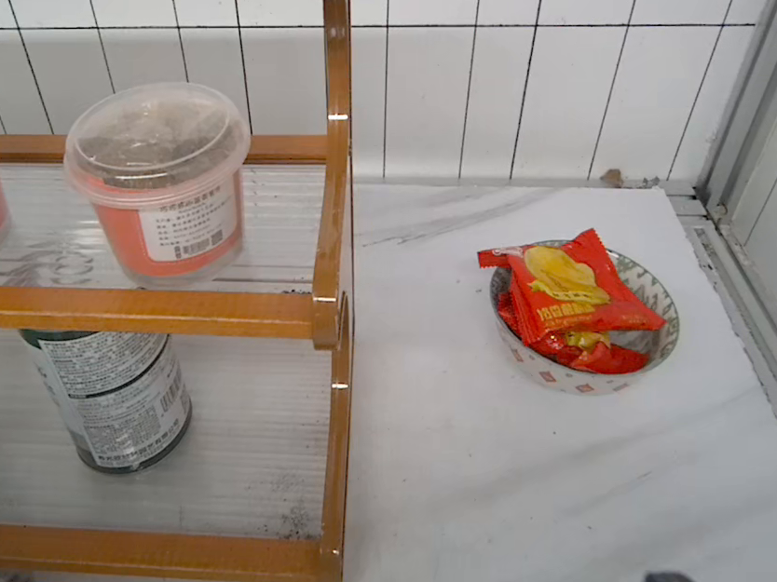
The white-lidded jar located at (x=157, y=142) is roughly 7.2 cm across.
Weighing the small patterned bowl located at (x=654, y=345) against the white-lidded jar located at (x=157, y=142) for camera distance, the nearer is the white-lidded jar.
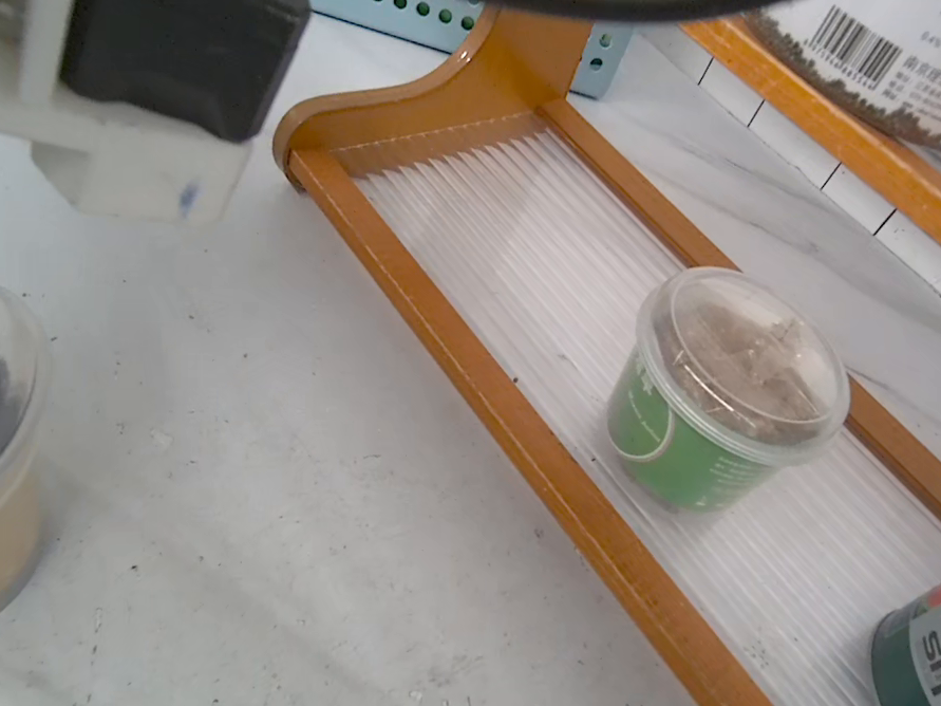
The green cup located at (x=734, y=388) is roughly 6.7 cm across.
